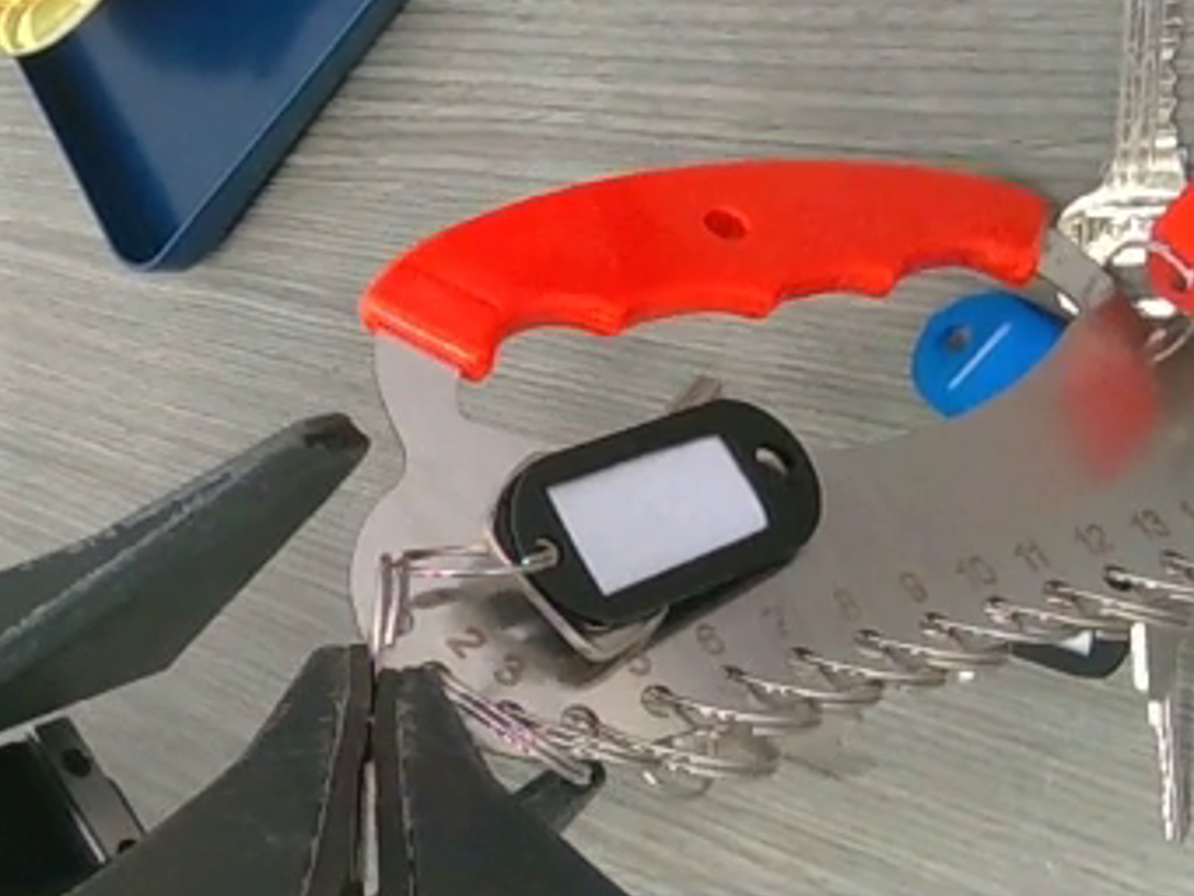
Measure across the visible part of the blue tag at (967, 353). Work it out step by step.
Real size: about 2.2 cm
Opposite edges: (919, 394), (1029, 302)
Size in the image = sqrt((1029 - 919)^2 + (394 - 302)^2) = 143 px
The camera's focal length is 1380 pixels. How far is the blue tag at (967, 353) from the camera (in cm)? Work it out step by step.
Depth = focal length * real size / size in the image = 1380 * 2.2 / 143 = 21.2 cm
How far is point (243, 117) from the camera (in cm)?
33.8
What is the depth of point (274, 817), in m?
0.099
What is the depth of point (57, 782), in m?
0.245
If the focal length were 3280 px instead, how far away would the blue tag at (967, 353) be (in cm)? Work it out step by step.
Depth = focal length * real size / size in the image = 3280 * 2.2 / 143 = 50.5 cm
